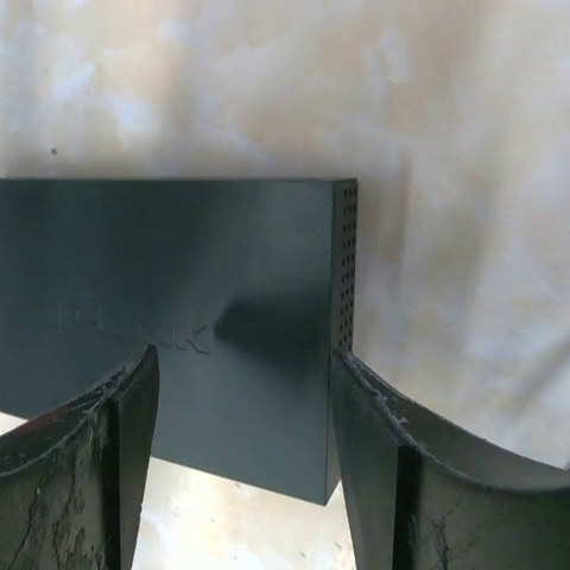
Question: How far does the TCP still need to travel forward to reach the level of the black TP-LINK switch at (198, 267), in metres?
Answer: 0.026

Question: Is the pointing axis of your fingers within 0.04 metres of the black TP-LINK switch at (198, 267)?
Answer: yes

